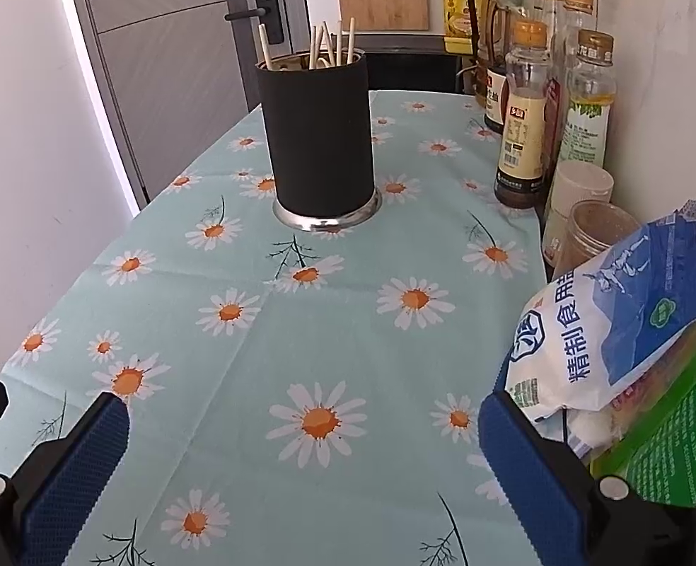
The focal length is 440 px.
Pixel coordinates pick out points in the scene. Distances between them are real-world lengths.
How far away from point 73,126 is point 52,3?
0.53m

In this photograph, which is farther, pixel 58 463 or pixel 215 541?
pixel 215 541

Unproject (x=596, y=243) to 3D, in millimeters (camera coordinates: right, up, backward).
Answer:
(173, 27, -264)

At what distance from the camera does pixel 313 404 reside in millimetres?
284

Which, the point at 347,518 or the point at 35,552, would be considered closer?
the point at 35,552

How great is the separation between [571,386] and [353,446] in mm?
140

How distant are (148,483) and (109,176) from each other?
5.850 feet

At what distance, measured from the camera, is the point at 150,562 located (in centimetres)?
19.6

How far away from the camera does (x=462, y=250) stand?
1.300 ft

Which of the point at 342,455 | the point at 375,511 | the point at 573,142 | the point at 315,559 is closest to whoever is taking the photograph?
the point at 315,559

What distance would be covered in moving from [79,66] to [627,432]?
6.326ft

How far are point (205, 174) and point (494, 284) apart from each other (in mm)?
409

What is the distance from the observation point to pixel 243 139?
64.6cm

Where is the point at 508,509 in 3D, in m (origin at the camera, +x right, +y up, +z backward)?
(0.097, -0.131, -0.217)

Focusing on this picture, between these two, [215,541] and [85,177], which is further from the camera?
[85,177]

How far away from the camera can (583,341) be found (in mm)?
239

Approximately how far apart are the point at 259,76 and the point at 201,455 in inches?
12.64

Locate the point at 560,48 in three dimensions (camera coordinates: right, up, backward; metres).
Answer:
(0.211, 0.222, -0.338)

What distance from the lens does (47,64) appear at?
118.9 cm

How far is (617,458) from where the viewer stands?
20.1cm

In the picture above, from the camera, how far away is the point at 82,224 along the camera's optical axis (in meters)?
1.55

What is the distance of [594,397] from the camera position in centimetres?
21.6

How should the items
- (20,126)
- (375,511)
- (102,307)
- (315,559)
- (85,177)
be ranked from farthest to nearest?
(85,177)
(20,126)
(102,307)
(375,511)
(315,559)
